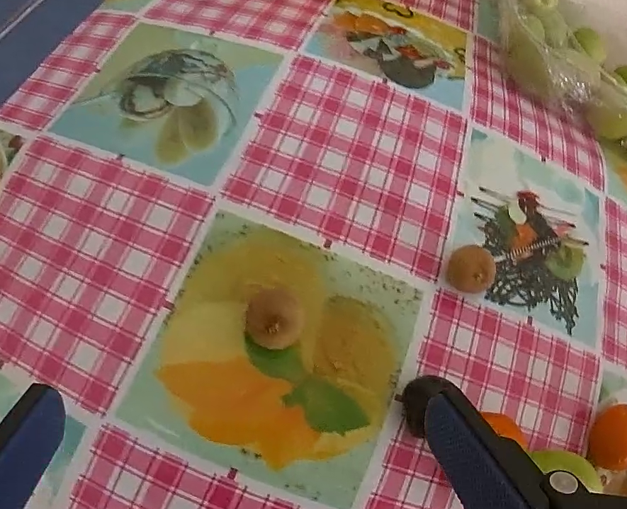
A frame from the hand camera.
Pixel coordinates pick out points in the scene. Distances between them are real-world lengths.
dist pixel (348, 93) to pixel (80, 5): 232 mm
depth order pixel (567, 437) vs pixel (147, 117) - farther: pixel (147, 117)
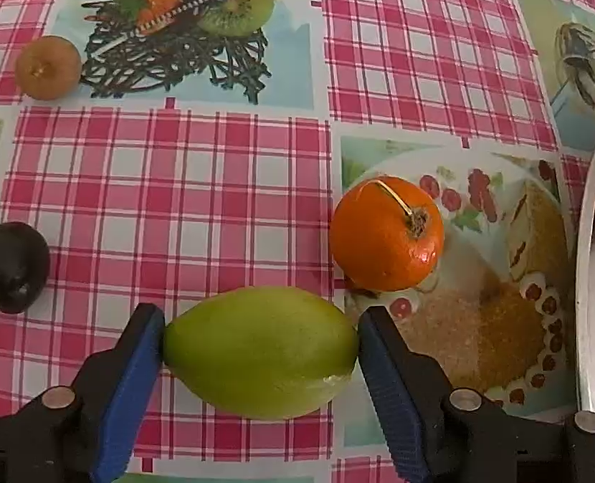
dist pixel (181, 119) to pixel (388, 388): 116 mm
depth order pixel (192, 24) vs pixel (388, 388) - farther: pixel (192, 24)
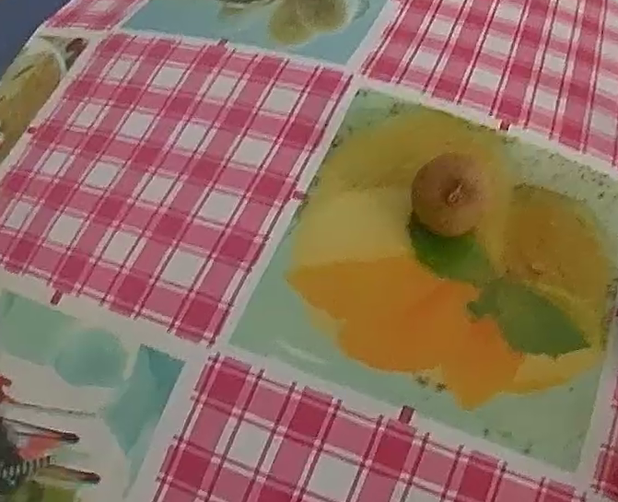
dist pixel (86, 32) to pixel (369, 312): 201 mm
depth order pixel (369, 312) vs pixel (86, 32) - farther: pixel (86, 32)
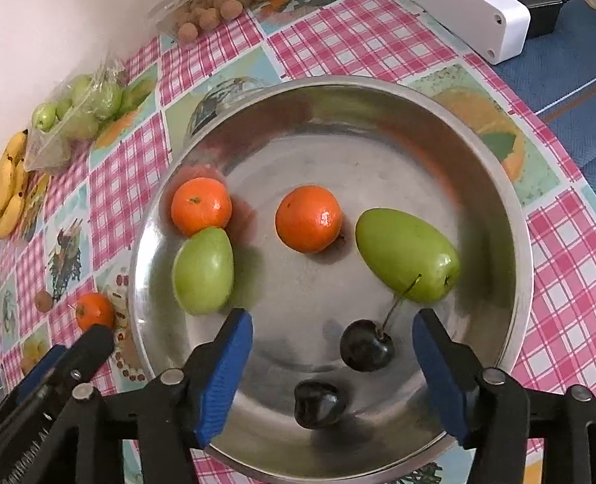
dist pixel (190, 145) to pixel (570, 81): 281 mm
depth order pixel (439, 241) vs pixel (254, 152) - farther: pixel (254, 152)
